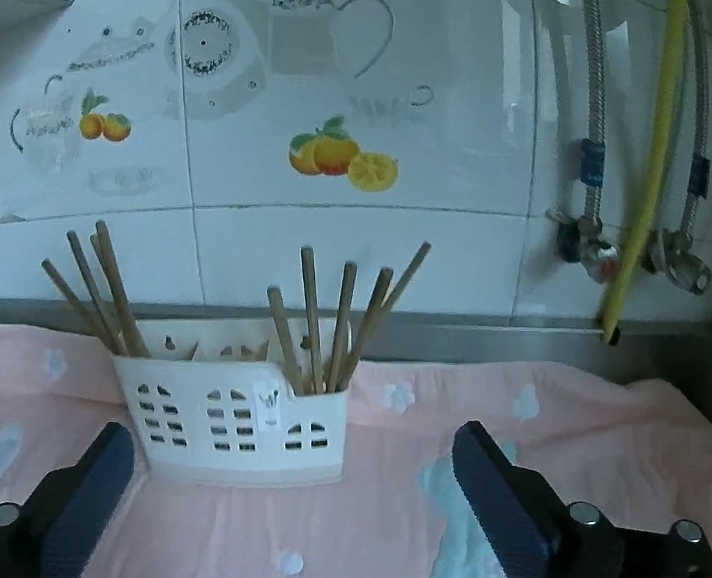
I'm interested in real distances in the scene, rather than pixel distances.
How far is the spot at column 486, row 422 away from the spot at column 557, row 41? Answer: About 15.6 in.
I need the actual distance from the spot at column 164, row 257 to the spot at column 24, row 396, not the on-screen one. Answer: About 11.4 in.
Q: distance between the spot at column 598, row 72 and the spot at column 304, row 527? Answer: About 18.5 in.
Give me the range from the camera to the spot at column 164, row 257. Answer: About 16.6 in.
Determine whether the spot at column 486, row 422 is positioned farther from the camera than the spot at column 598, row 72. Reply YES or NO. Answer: YES.
